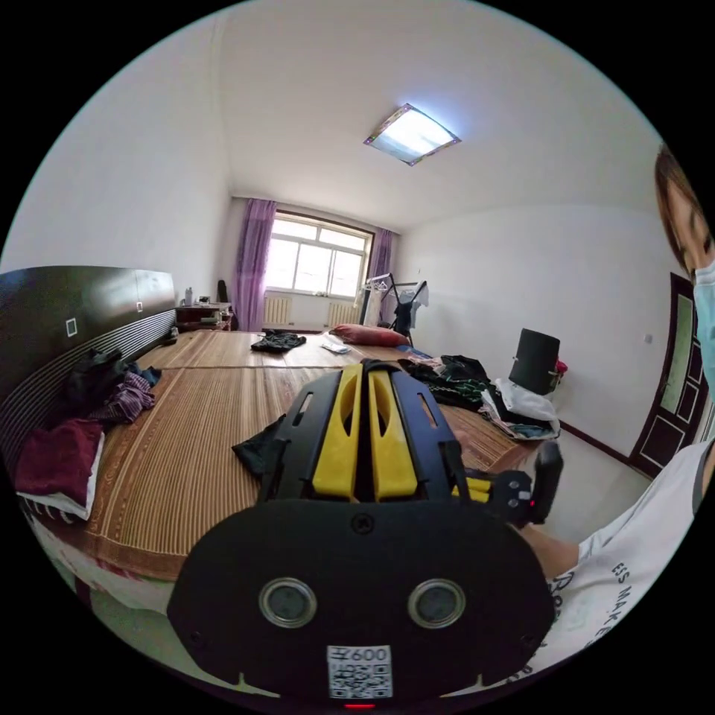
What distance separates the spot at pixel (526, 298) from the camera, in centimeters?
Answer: 235cm
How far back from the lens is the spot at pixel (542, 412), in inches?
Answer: 29in
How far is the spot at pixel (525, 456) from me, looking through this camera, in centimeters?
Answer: 63cm
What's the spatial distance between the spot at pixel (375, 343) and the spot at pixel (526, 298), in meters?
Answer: 2.38m
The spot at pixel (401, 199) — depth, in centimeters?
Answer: 317cm
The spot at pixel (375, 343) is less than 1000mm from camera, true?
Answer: No
